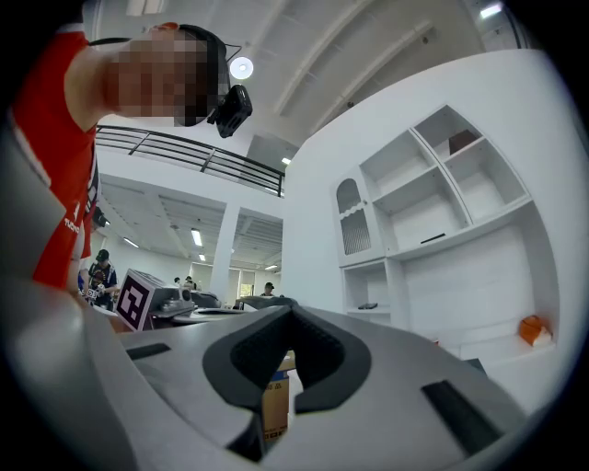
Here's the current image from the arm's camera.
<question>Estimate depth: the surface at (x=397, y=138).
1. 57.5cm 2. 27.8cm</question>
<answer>1</answer>
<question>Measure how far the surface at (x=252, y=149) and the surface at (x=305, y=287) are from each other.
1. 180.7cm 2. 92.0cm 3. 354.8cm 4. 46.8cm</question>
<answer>3</answer>
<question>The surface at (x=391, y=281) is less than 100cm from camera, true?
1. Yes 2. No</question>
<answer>1</answer>
